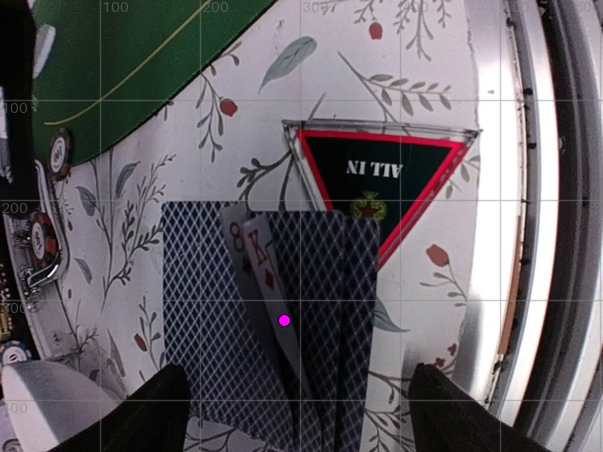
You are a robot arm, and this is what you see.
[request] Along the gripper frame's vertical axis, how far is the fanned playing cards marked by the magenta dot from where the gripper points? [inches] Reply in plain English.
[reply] In the gripper's frame, the fanned playing cards marked by the magenta dot sits relative to its pointing line, up or down, at 1.1in up.
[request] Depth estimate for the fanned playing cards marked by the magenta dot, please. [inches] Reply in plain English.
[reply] The depth of the fanned playing cards marked by the magenta dot is 3.3in.
